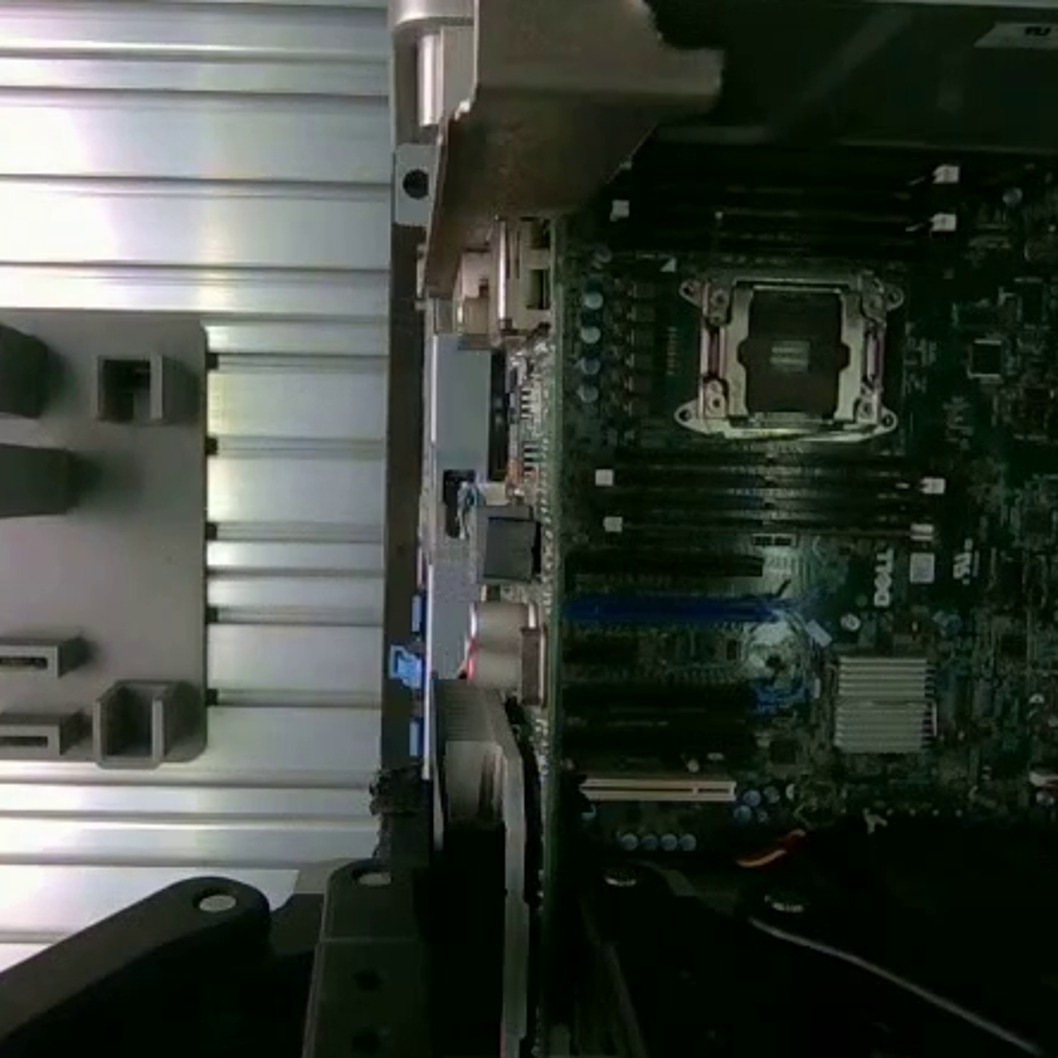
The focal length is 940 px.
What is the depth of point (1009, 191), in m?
0.42
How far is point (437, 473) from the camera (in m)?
0.28
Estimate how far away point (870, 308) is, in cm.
41.9
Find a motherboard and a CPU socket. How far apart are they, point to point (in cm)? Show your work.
Motherboard: pixel (801, 430), depth ≈ 42.4 cm
CPU socket: pixel (792, 346), depth ≈ 42.1 cm
Gap in the image plane ≈ 3.8 cm
Depth gap = 42.4 - 42.1 = 0.3 cm
Total distance = √(gap in the image plane² + depth gap²) = √(3.8² + 0.3²) = 3.8 cm
